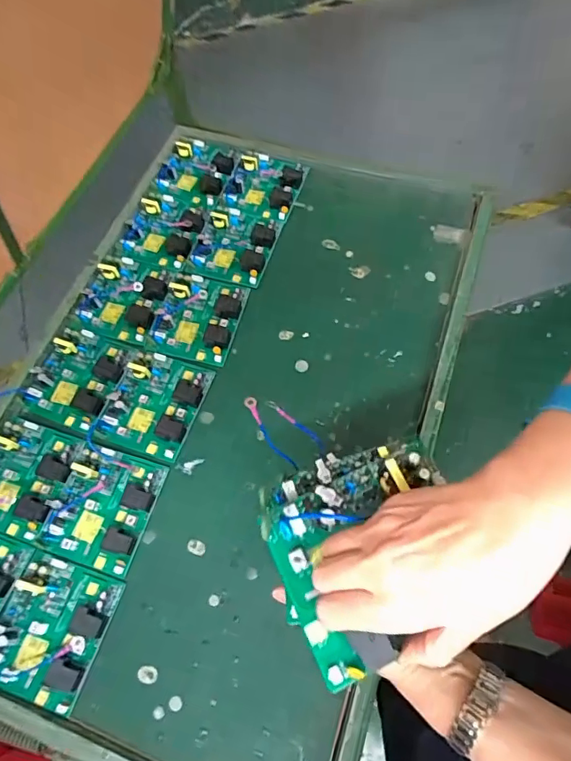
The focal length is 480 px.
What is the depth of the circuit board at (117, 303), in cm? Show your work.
Endpoints: (139, 264), (105, 335)
Actual size: about 11.1 cm
Size in the image = sqrt((139 - 105)^2 + (335 - 264)^2) = 79 px
Depth = focal length * actual size / size in the image = 480 * 11.1 / 79 = 67.4 cm
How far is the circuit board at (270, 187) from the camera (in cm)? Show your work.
Endpoints: (230, 176), (297, 198)
Actual size: about 11.3 cm
Size in the image = sqrt((297 - 230)^2 + (198 - 176)^2) = 71 px
Depth = focal length * actual size / size in the image = 480 * 11.3 / 71 = 76.4 cm
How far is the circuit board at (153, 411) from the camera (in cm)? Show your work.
Endpoints: (104, 355), (209, 389)
Actual size: about 14.1 cm
Size in the image = sqrt((209 - 104)^2 + (389 - 355)^2) = 110 px
Depth = focal length * actual size / size in the image = 480 * 14.1 / 110 = 61.5 cm
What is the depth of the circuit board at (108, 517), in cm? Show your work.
Endpoints: (34, 474), (149, 516)
Actual size: about 14.2 cm
Size in the image = sqrt((149 - 34)^2 + (516 - 474)^2) = 122 px
Depth = focal length * actual size / size in the image = 480 * 14.2 / 122 = 55.9 cm
